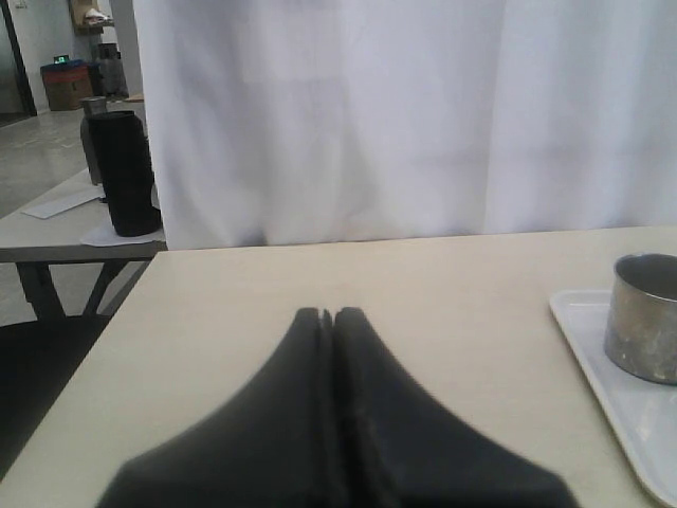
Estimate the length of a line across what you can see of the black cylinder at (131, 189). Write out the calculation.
Real span ≈ 17.8 cm
Endpoints: (112, 112), (142, 234)
Apparent span = √((142 - 112)² + (234 - 112)²) = 126 px
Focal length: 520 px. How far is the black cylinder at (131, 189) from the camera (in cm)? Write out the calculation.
Distance from the camera = focal length · real span / apparent span = 520 · 17.8 / 126 = 73.5 cm
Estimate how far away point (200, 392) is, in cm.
43.9
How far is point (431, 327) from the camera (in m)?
0.50
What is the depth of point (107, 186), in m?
0.75
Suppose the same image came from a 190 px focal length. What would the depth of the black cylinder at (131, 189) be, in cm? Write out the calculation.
Distance from the camera = focal length · real span / apparent span = 190 · 17.8 / 126 = 26.8 cm
